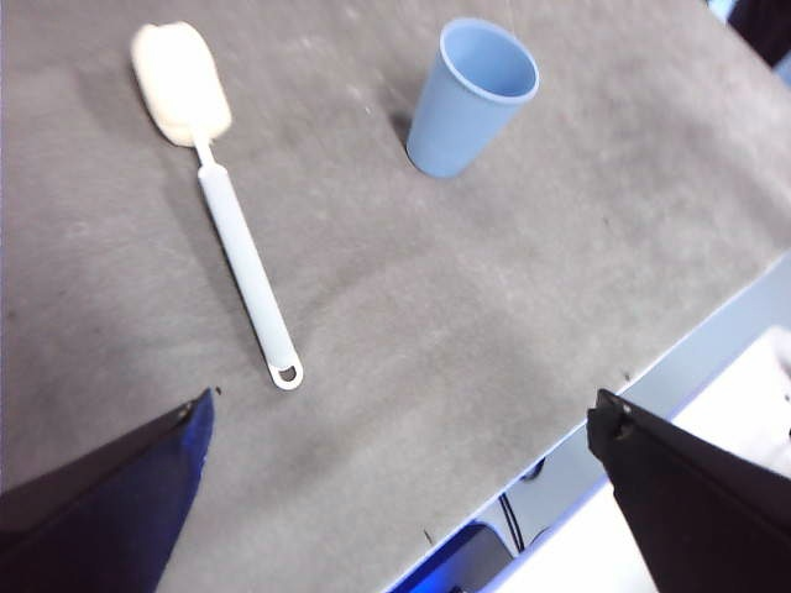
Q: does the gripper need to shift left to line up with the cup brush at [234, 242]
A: yes
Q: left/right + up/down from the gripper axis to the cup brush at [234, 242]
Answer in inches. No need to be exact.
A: It's 4 inches to the left and 1 inch down.
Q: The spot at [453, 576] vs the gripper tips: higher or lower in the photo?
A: The spot at [453, 576] is lower in the photo.
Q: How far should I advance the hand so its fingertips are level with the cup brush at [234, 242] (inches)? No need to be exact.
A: Something like 10 inches.
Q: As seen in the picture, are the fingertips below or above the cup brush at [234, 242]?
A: In the picture, the fingertips are below the cup brush at [234, 242].
